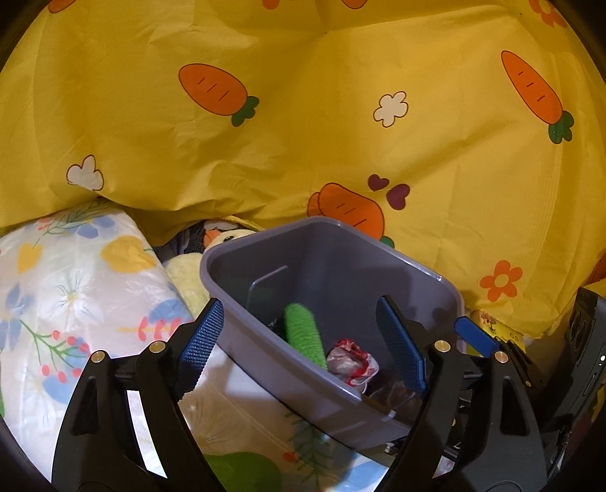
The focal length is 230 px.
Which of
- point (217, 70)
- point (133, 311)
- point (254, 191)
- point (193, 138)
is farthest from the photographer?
point (254, 191)

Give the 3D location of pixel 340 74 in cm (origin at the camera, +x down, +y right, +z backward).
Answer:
(-31.0, 7.5, -34.2)

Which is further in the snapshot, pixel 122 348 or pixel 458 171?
pixel 458 171

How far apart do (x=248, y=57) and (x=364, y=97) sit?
0.711 feet

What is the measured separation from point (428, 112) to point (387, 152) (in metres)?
0.100

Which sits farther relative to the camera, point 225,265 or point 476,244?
point 476,244

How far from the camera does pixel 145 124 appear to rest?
0.876 feet

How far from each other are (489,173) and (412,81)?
0.191 meters

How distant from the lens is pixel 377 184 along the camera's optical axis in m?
0.366

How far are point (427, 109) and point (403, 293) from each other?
0.942 ft

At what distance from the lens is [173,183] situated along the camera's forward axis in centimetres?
35.9

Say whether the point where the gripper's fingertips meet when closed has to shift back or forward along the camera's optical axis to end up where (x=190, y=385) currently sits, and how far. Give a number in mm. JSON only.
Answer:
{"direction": "back", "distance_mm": 60}

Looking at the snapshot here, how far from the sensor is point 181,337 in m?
0.079

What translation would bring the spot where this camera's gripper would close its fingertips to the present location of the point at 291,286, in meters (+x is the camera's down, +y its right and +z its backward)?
(0.033, -0.012, -0.213)

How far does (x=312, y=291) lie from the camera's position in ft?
1.234

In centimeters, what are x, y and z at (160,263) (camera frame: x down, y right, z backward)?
(2.9, -17.9, -25.6)

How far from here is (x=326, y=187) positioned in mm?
411

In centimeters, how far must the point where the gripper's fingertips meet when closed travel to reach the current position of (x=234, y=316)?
5.3

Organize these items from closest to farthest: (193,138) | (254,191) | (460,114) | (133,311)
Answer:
(133,311) < (460,114) < (193,138) < (254,191)

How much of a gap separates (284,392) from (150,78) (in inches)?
17.23

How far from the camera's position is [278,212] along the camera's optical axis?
508 mm

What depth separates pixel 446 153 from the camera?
290 millimetres

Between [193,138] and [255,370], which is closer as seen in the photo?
[255,370]

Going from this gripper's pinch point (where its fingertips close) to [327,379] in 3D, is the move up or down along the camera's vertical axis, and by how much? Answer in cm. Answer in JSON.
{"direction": "down", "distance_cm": 4.2}

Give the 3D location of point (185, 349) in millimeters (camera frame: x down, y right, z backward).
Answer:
(41, -44, -73)

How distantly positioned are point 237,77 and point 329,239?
0.323 metres

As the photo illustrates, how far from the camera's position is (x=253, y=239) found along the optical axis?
229mm
